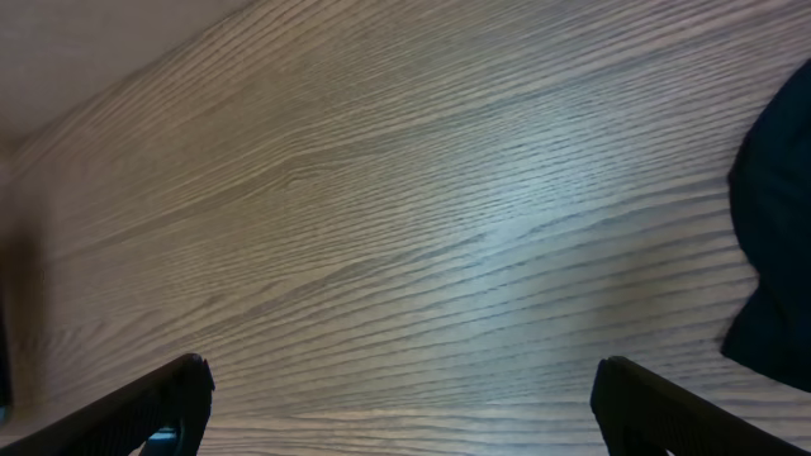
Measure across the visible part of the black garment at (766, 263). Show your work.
Real span ≈ 15.0 cm
Edge pixels: (766, 108), (766, 374)
Apparent span = 374 - 108 = 266 px
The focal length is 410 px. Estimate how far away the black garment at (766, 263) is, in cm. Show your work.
Distance = focal length * real span / apparent span = 410 * 15.0 / 266 = 23.1 cm
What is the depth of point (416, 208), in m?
0.32
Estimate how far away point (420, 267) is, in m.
0.32
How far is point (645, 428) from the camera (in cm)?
7.7
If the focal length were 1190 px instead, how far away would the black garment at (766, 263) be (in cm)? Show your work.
Distance = focal length * real span / apparent span = 1190 * 15.0 / 266 = 67.1 cm
